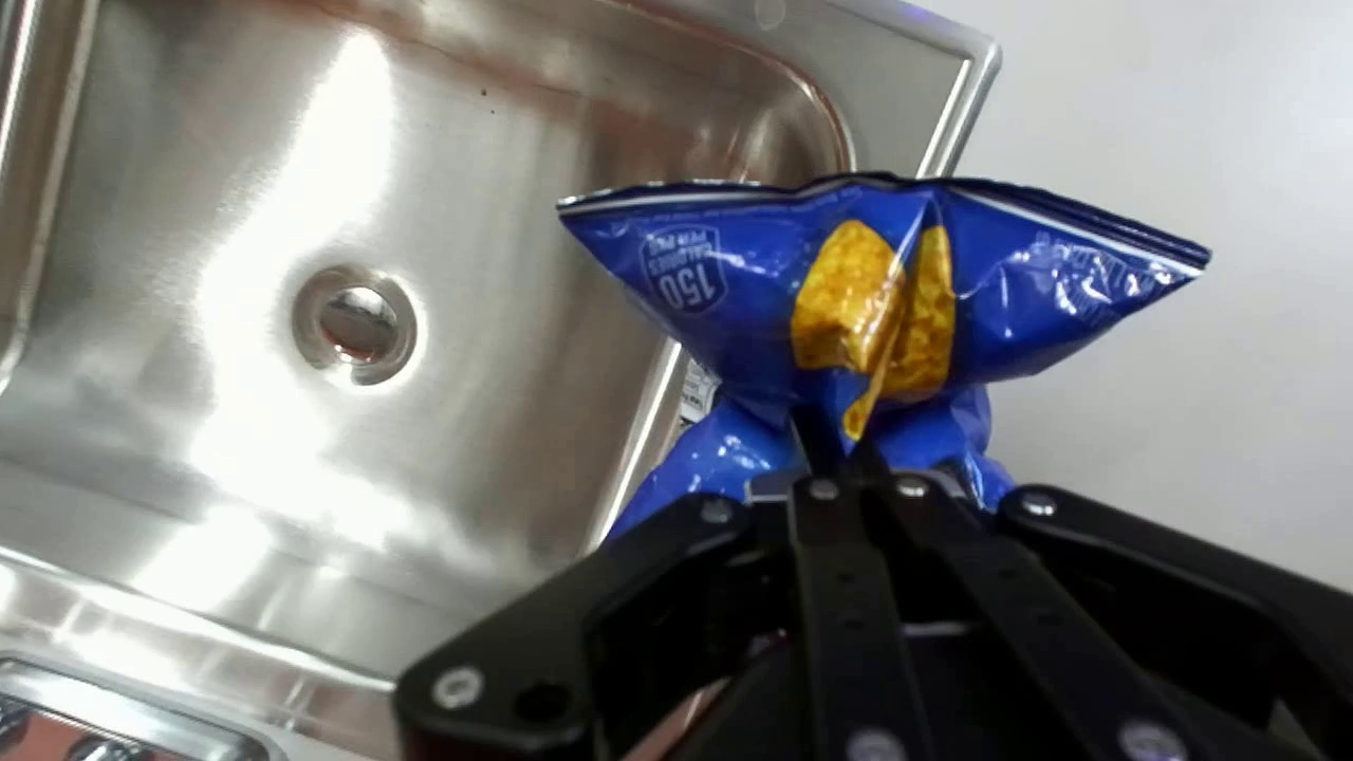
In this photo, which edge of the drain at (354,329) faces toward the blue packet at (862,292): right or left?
Right.
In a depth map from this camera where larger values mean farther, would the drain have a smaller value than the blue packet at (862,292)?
No.
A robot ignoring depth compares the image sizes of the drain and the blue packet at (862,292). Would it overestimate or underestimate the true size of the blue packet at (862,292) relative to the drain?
Overestimate.
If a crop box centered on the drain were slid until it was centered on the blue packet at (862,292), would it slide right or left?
Right.
